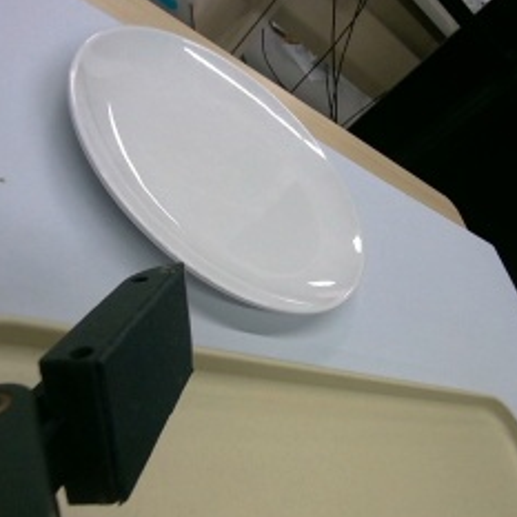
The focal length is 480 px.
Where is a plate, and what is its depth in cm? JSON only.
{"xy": [218, 174], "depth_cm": 29.6}
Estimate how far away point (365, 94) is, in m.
1.616
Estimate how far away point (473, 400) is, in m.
0.348
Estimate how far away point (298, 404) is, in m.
0.240
